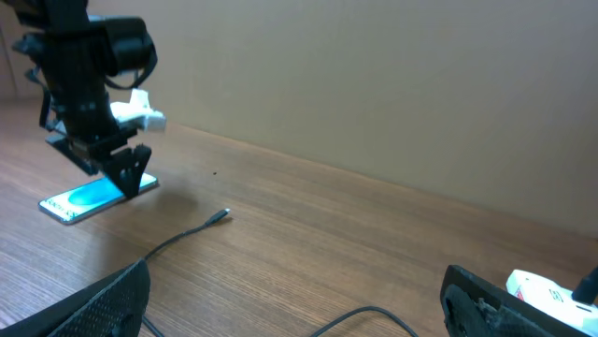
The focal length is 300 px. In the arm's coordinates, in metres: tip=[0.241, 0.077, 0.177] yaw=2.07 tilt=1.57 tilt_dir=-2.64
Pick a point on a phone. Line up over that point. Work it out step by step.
Phone: at (71, 206)
Spot straight below the gripper: below the image
Error right in the image ~ -0.283 m
Error up in the image ~ 0.272 m
Image right, in the arm's axes = (cos(yaw), sin(yaw)) = (cos(2.07), sin(2.07)) = (-0.479, 0.878)
Image up, in the arm's axes = (-sin(yaw), cos(yaw)) = (-0.878, -0.479)
Move = error right * image right + error up * image up = -0.283 * (-0.479, 0.878) + 0.272 * (-0.878, -0.479) = (-0.103, -0.379) m
New position = tip + move = (0.241, 0.077) + (-0.103, -0.379) = (0.138, -0.302) m
Distance to move = sqrt((-0.103)**2 + (-0.379)**2) = 0.393 m
Lined up already (within 0.02 m)? 0.393 >= 0.02, so no
